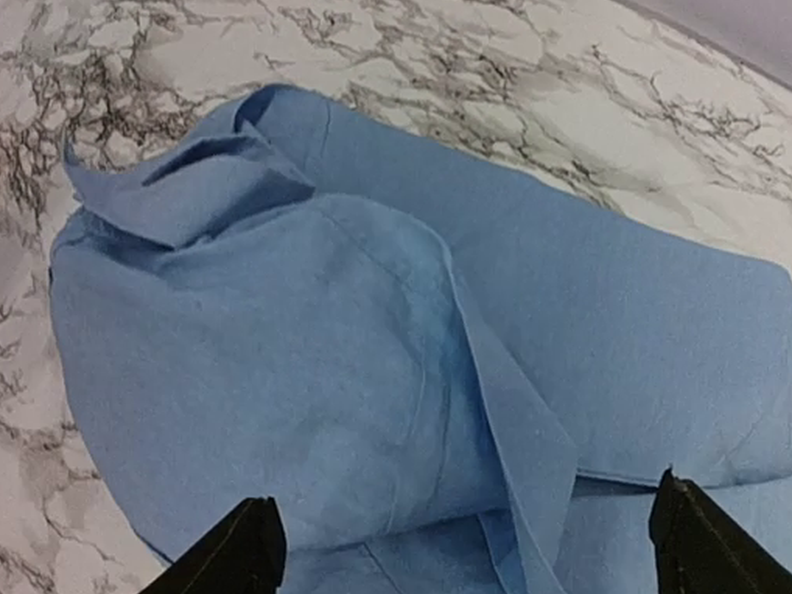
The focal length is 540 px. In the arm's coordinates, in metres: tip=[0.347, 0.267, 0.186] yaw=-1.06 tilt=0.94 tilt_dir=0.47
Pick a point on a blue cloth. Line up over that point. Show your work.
Blue cloth: pixel (341, 316)
Spot straight below the gripper: (438, 523)
Offset right in the picture: about -0.035 m
Offset up in the picture: about 0.069 m
Picture right, in the arm's axes = (cos(yaw), sin(yaw)) = (cos(-1.06), sin(-1.06)) = (0.489, -0.872)
Picture up, in the arm's axes = (-sin(yaw), cos(yaw)) = (0.872, 0.489)
Move = offset right * picture right + offset up * picture up = -0.035 * (0.489, -0.872) + 0.069 * (0.872, 0.489) = (0.043, 0.064) m
Target = tip + move = (0.347, 0.267) + (0.043, 0.064) = (0.390, 0.331) m
Length of the move = sqrt(0.043^2 + 0.064^2) = 0.077 m
Lined up already (within 0.02 m)? 0.077 >= 0.02, so no
